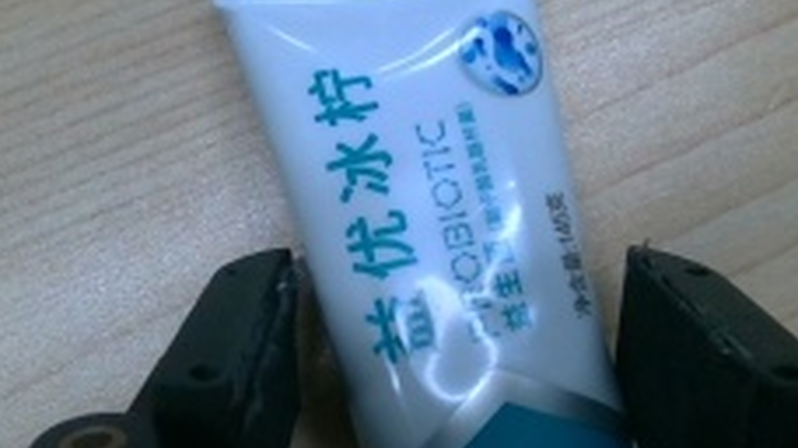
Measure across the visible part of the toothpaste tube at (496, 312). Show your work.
True size ≈ 2.9 cm
Edges: (337, 349), (593, 290)
Apparent size = √((593 - 337)² + (349 - 290)²) = 263 px
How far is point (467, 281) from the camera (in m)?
0.094
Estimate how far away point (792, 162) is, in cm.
11.3
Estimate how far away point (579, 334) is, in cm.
8.4
